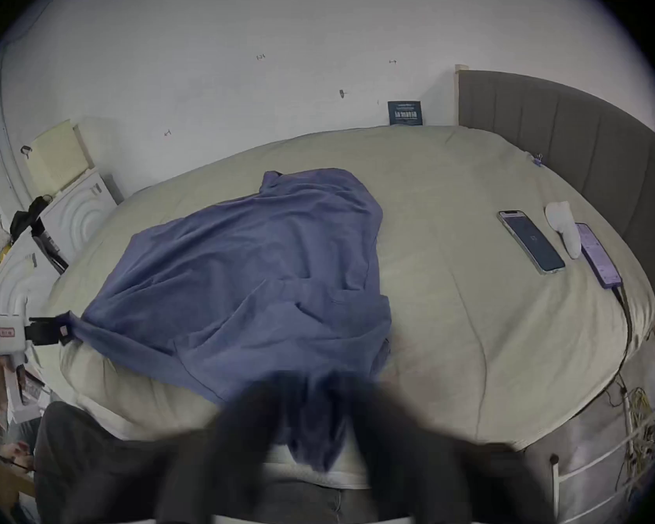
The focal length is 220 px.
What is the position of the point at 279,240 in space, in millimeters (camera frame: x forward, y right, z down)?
(311, -68, -31)

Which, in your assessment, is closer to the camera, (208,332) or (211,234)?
(208,332)

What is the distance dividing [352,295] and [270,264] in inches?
4.94

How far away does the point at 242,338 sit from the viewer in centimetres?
17.4

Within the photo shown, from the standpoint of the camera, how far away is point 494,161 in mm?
448

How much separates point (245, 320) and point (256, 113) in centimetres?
113.3

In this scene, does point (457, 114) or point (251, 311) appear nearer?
point (251, 311)

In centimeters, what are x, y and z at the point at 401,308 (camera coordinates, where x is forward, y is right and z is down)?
(23.4, 8.2, 5.0)

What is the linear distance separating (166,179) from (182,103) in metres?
0.499

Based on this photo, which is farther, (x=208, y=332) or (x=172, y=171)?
(x=172, y=171)

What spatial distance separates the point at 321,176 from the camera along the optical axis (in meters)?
0.420

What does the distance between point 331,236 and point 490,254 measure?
23.2cm

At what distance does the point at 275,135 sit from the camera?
3.325 feet

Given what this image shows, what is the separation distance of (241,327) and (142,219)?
75.3cm

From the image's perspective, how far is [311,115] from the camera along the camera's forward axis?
95.6 centimetres

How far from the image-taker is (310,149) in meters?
0.728

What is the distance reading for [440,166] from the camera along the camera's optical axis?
1.517ft

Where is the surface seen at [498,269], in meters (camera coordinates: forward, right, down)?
(0.243, 0.232, 0.006)

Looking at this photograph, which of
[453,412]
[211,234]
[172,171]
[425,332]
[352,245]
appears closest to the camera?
[453,412]

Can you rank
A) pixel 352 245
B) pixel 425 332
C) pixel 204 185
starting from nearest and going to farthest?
1. pixel 425 332
2. pixel 352 245
3. pixel 204 185

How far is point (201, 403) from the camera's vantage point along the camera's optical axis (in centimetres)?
14.0

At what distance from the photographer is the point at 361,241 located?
29.2 centimetres

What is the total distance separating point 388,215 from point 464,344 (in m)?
0.231
